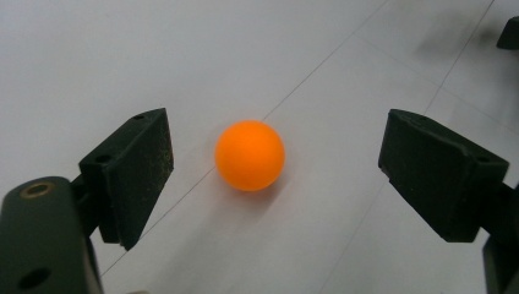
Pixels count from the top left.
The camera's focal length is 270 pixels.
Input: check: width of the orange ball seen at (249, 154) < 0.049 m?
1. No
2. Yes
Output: 2. Yes
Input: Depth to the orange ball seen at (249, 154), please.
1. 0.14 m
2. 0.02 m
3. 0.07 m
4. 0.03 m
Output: 1. 0.14 m
